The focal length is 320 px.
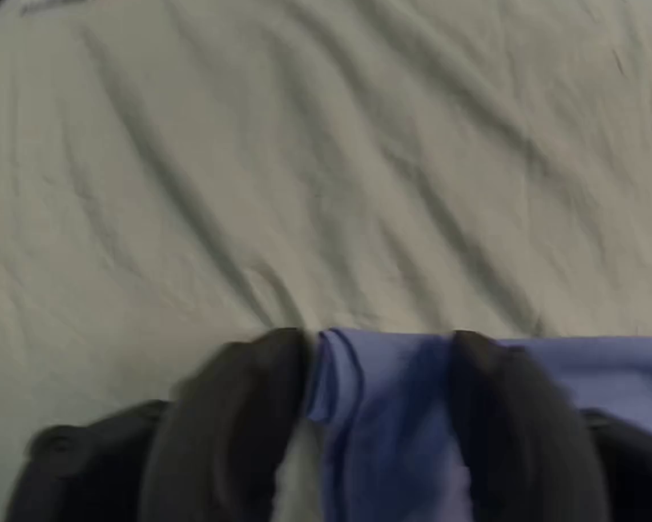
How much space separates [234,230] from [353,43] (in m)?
0.124

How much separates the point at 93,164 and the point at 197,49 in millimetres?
93

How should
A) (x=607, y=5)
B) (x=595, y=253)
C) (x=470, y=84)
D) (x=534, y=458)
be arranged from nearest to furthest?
(x=534, y=458)
(x=595, y=253)
(x=470, y=84)
(x=607, y=5)

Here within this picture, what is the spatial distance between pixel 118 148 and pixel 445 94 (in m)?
0.178

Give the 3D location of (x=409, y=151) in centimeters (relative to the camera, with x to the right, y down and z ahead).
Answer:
(3.6, -4.8, 13.3)

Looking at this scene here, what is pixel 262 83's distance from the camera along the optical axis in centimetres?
15.0

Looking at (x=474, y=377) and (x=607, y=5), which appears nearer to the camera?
(x=474, y=377)

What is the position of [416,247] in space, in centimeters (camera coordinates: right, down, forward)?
(3.5, -0.5, 12.2)

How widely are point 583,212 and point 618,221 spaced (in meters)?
0.024

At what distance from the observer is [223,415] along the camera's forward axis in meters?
0.072

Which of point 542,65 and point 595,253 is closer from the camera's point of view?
point 595,253

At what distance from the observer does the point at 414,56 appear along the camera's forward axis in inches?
5.86

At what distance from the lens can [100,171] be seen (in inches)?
5.74

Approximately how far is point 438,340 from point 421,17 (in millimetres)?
190

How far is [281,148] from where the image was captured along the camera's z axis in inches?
5.46

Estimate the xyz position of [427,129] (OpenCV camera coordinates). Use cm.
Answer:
(4.6, -6.0, 13.6)

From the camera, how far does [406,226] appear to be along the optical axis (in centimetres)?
12.5

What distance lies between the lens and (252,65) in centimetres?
15.5

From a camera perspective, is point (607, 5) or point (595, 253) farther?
point (607, 5)

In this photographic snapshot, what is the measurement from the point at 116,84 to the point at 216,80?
0.079m

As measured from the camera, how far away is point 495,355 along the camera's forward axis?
9.0 centimetres

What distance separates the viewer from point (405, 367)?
12.0 centimetres

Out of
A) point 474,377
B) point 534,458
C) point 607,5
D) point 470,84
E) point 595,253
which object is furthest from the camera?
point 607,5
